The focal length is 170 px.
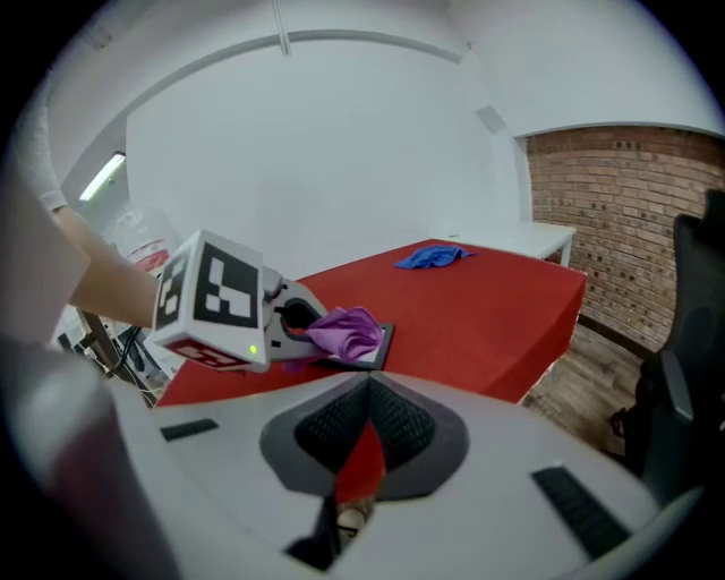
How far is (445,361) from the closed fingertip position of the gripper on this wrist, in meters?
0.20

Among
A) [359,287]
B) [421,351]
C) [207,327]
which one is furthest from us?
[359,287]

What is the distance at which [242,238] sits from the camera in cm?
71.0

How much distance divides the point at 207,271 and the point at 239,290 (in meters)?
0.03

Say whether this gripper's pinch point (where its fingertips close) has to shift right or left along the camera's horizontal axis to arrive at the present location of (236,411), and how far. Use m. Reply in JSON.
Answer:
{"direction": "left", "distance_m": 0.046}

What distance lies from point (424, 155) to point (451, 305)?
0.94 m

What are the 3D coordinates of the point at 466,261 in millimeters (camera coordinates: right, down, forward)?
(373, -97, 572)

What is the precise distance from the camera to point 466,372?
213mm

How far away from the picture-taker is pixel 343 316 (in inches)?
8.26

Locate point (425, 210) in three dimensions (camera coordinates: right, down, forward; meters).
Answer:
(0.359, -0.459, 0.931)

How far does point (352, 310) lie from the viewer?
0.21 meters

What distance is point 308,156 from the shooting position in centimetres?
67.6

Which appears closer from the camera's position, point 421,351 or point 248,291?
point 248,291

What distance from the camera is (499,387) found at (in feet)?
0.59

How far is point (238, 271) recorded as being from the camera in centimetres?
11.0

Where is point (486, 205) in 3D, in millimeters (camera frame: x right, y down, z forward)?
(901, -607, 1039)

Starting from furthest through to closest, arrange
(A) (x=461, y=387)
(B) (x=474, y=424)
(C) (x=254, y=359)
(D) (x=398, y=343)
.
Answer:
(D) (x=398, y=343)
(A) (x=461, y=387)
(C) (x=254, y=359)
(B) (x=474, y=424)

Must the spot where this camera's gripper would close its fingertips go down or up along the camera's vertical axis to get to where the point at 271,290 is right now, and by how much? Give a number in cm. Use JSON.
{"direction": "up", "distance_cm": 5.0}

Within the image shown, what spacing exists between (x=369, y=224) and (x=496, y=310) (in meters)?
0.73

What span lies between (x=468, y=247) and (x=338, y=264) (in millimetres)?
651

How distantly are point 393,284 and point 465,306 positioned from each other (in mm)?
234

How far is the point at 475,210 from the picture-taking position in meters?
1.02

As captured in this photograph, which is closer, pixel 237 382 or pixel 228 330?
pixel 228 330

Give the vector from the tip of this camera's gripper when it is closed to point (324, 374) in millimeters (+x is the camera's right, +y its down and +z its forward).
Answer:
(-62, 96, 164)

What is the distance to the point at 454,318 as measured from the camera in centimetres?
32.3

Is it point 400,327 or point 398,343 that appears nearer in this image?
point 398,343
